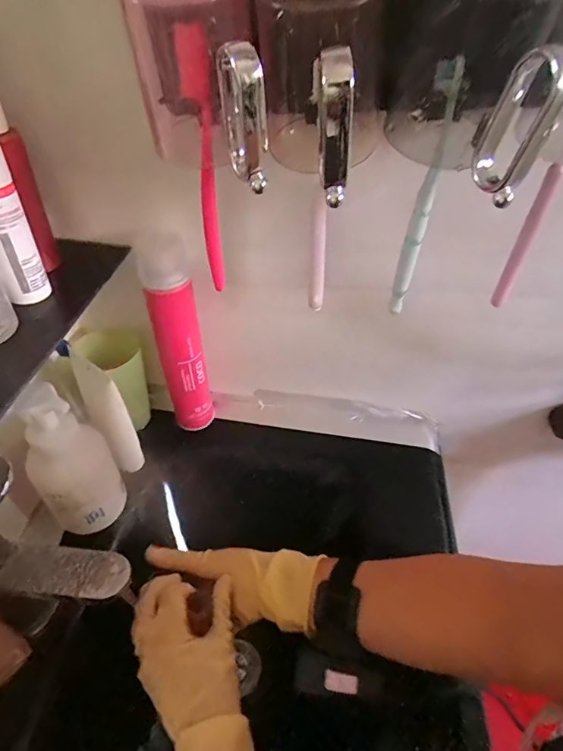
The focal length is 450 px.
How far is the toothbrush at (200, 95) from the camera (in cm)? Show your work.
Edge pixels: (188, 23), (224, 288)
Physical size across the view ~ 20.0 cm
Size in the image = sqrt((224 - 188)**2 + (288 - 23)**2) = 267 px
Depth = focal length * physical size / size in the image = 450 * 20.0 / 267 = 33.7 cm
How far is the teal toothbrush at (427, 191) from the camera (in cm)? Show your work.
Edge pixels: (453, 59), (401, 310)
Physical size across the view ~ 18.7 cm
Size in the image = sqrt((453 - 401)**2 + (310 - 59)**2) = 256 px
Depth = focal length * physical size / size in the image = 450 * 18.7 / 256 = 32.9 cm
